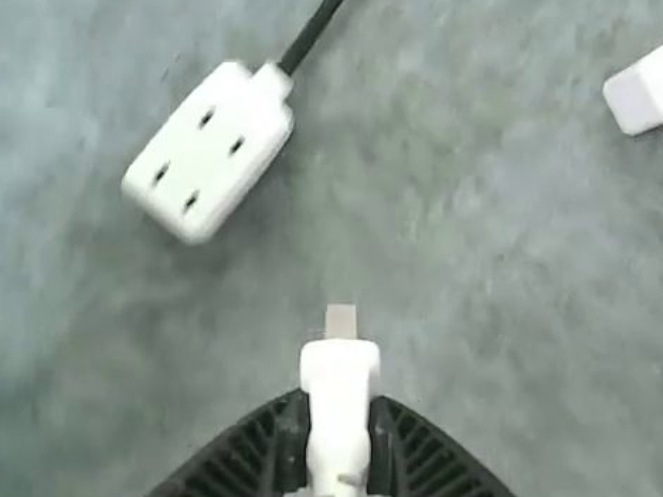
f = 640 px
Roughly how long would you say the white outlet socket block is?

5.9 centimetres

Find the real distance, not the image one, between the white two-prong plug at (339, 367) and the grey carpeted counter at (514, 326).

11.3 centimetres

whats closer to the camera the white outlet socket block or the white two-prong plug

The white two-prong plug

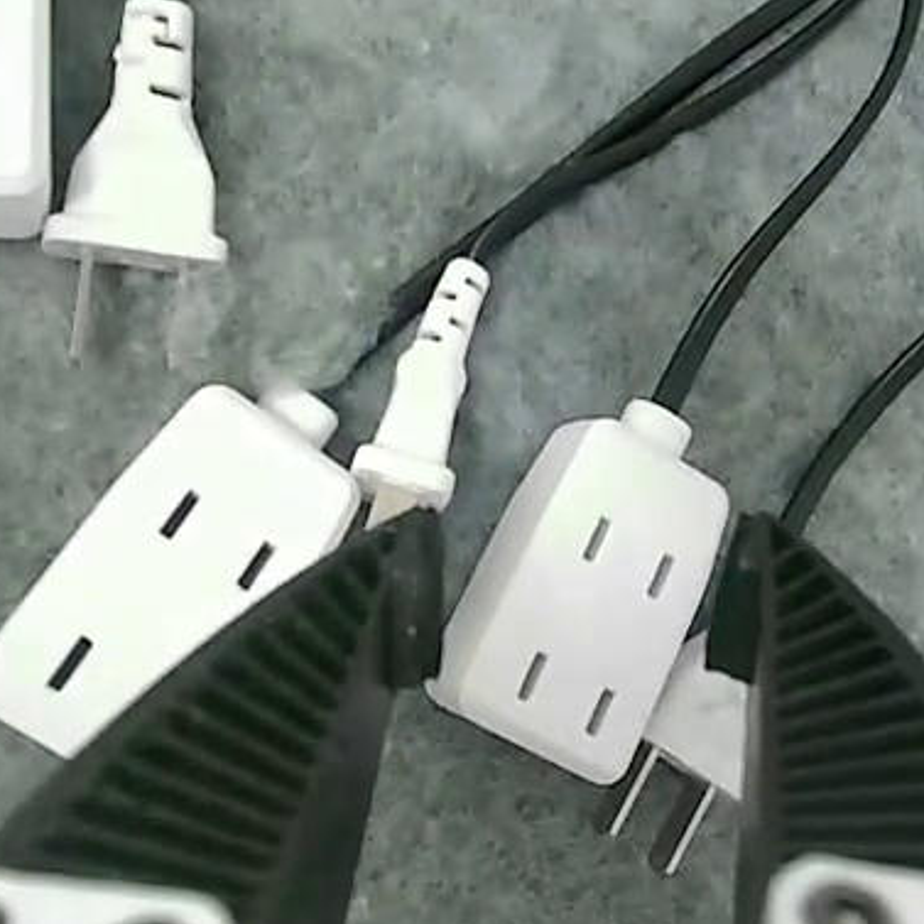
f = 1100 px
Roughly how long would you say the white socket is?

5.5 centimetres

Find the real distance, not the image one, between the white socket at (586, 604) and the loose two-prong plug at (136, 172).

8.6 centimetres

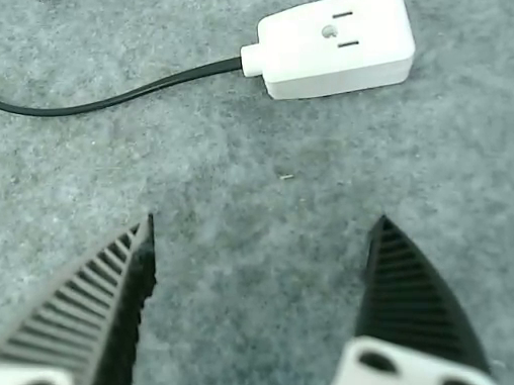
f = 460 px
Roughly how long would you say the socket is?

5.7 centimetres

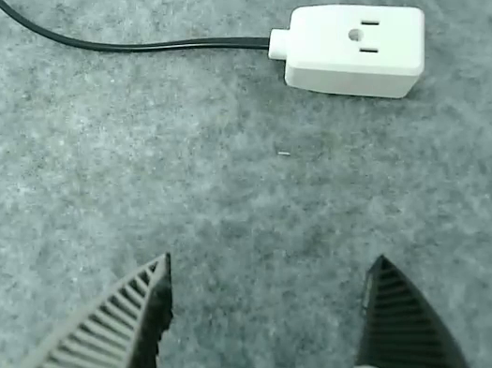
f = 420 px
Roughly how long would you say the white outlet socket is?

5.6 centimetres

